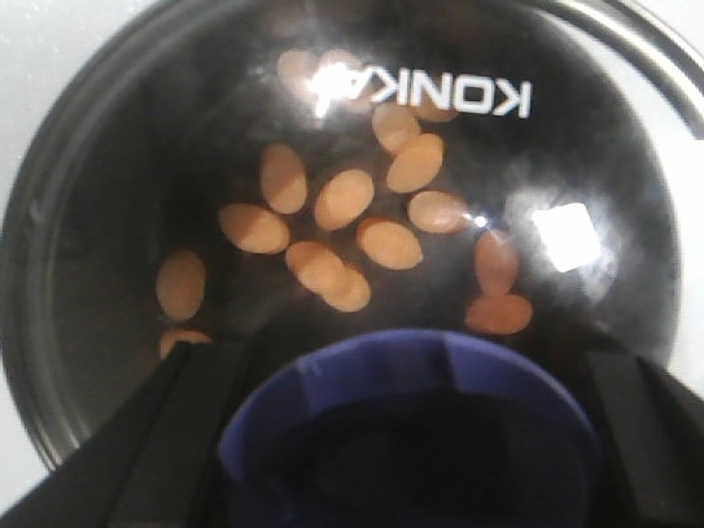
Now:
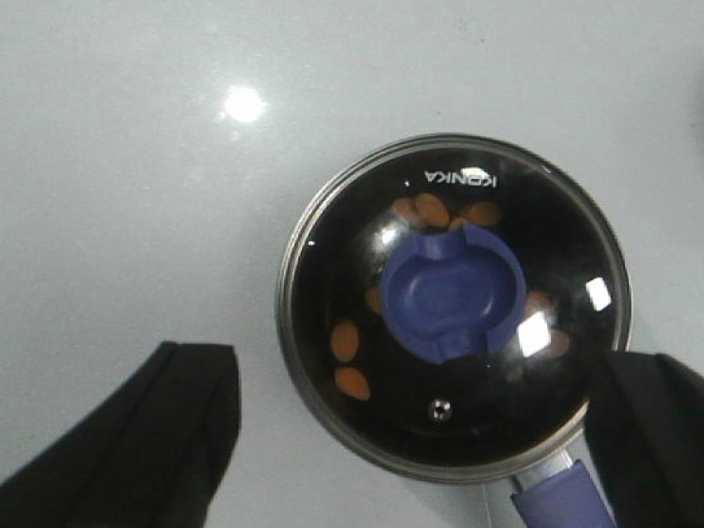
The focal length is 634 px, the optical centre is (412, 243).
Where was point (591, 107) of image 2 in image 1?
out of view
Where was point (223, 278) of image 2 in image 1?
out of view
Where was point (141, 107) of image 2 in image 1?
out of view
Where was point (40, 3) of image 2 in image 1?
out of view
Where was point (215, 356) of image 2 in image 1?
on the gripper
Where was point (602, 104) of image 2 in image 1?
out of view
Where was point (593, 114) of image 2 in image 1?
out of view
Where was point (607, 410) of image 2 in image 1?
on the gripper
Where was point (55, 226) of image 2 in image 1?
out of view
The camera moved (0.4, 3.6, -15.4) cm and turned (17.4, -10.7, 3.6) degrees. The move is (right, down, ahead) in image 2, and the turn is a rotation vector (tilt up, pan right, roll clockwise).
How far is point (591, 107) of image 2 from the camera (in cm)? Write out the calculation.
Same point in image 1: out of view, so can't triangulate
Estimated depth ≈ 41.0 cm
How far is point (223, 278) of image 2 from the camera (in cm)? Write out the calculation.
Same point in image 1: out of view, so can't triangulate
Estimated depth ≈ 40.6 cm
